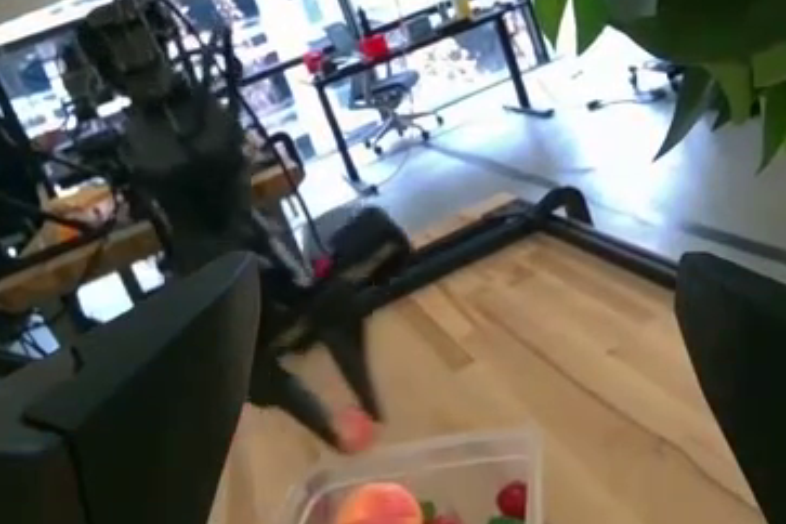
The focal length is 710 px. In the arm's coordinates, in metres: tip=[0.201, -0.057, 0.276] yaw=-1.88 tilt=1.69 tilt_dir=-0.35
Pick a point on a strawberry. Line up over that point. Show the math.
Strawberry: at (514, 492)
Where the gripper would land: below the picture
Gap right in the picture ≈ -0.043 m
Gap up in the picture ≈ 0.282 m
Picture right, in the arm's axes = (cos(yaw), sin(yaw)) = (cos(-1.88), sin(-1.88)) = (-0.304, -0.953)
Picture up, in the arm's axes = (-sin(yaw), cos(yaw)) = (0.953, -0.304)
Move = gap right × picture right + gap up × picture up = -0.043 × (-0.304, -0.953) + 0.282 × (0.953, -0.304) = (0.282, -0.045) m
Target = tip + move = (0.201, -0.057) + (0.282, -0.045) = (0.483, -0.102) m
Length of the move = √(0.282² + (-0.045)²) = 0.286 m
Lined up to begin with (within 0.02 m)? 0.286 ≥ 0.02, so no
